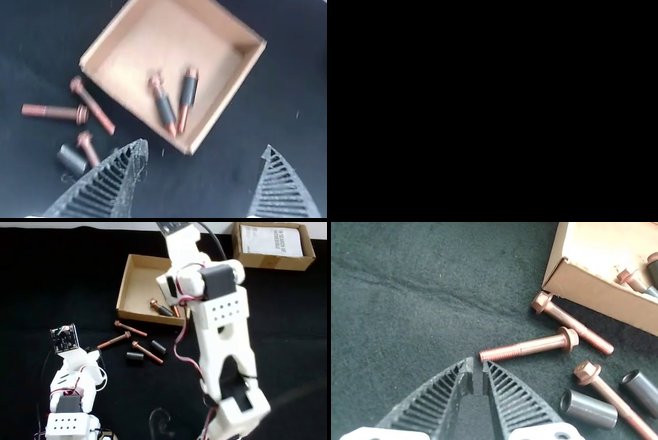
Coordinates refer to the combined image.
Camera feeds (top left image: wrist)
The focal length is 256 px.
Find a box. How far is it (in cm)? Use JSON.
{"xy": [122, 30], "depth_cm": 30.3}
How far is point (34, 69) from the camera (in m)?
0.32
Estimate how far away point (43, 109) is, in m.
0.30
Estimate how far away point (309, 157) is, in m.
0.33
